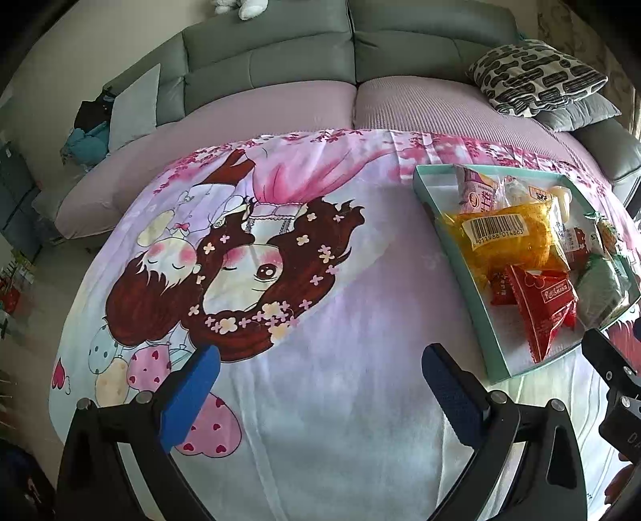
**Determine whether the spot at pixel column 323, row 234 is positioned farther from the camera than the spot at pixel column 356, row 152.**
nope

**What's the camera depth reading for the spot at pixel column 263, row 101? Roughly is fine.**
about 0.59 m

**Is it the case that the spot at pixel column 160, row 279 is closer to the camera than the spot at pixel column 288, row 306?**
nope

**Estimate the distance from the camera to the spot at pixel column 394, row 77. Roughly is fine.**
about 0.63 m

